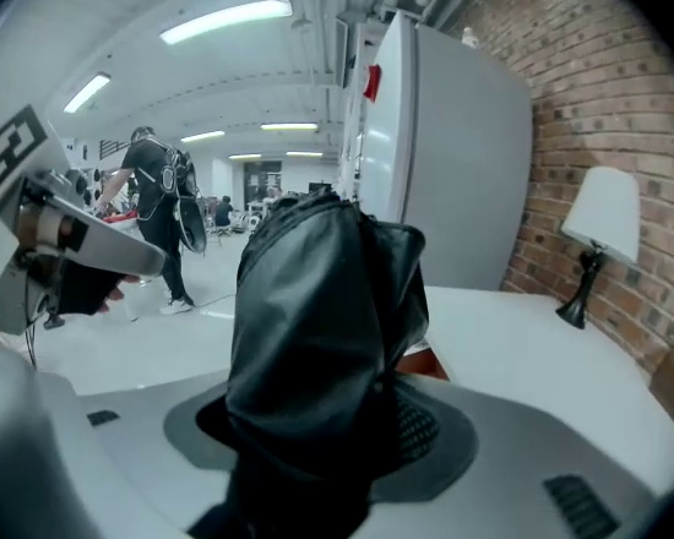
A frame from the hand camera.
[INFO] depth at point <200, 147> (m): 3.58
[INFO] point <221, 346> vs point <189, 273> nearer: point <221, 346>
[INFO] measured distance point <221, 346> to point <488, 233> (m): 1.51
